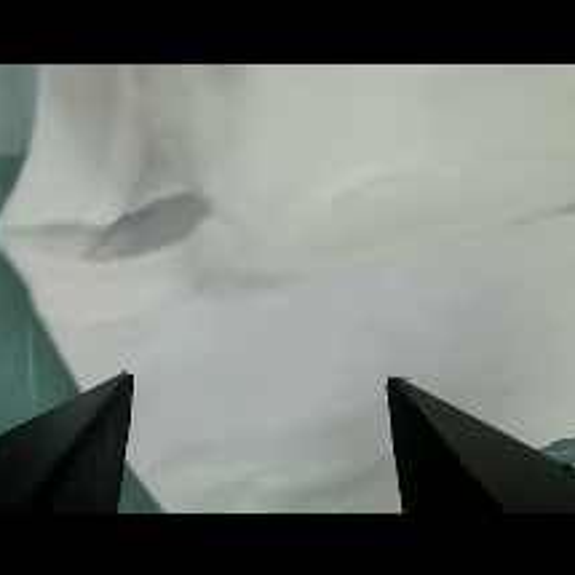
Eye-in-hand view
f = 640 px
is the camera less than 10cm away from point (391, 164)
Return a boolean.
false
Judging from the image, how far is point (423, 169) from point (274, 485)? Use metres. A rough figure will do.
0.19m
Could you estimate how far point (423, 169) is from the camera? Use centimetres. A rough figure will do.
25cm
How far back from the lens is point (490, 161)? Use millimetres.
262mm
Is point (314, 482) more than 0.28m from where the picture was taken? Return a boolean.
true
